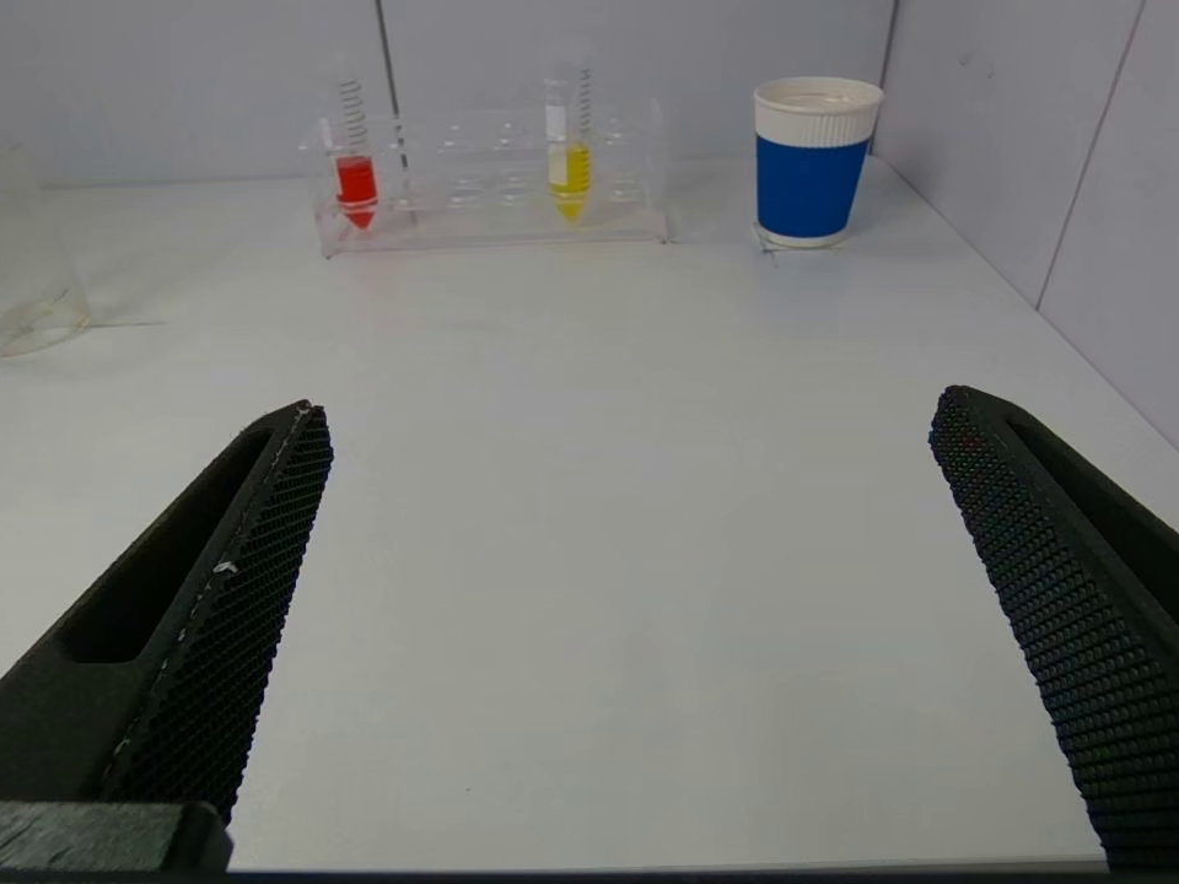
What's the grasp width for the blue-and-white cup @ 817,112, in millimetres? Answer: approx. 63 mm
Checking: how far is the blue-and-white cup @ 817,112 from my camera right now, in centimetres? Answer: approx. 46.3 cm
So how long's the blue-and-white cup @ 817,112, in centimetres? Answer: approx. 11.0 cm
